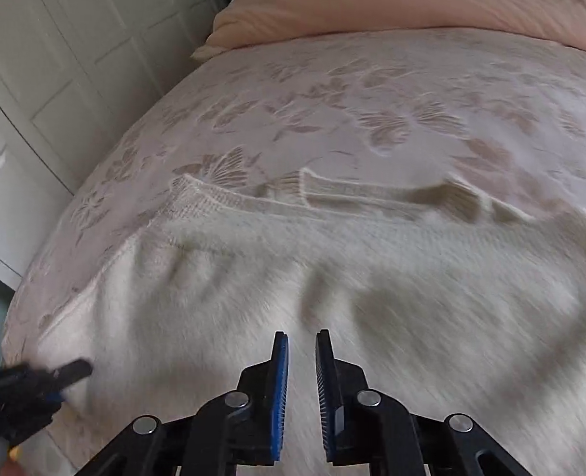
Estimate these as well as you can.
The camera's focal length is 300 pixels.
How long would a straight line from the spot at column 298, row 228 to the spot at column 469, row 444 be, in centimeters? approximately 20 centimeters
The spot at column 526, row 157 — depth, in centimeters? approximately 24 centimeters
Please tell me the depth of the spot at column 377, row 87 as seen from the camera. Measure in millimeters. approximately 394 millimeters
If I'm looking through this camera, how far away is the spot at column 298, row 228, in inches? approximately 9 inches
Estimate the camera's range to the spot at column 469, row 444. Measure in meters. approximately 0.05 meters
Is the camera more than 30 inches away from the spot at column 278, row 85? no
